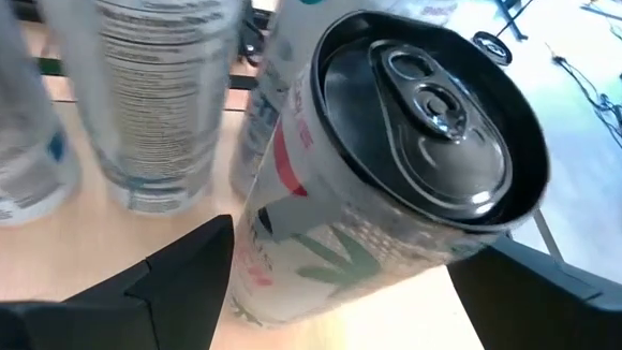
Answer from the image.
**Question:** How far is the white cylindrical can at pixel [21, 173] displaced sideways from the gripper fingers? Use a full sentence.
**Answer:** For the fingers to line up with the white cylindrical can at pixel [21, 173], the hand should shift 12.9 centimeters to the left.

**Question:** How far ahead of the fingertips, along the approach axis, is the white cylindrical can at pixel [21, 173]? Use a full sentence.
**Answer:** Only counting the approach direction, the white cylindrical can at pixel [21, 173] is forward of the fingertip plane by 3.5 centimeters.

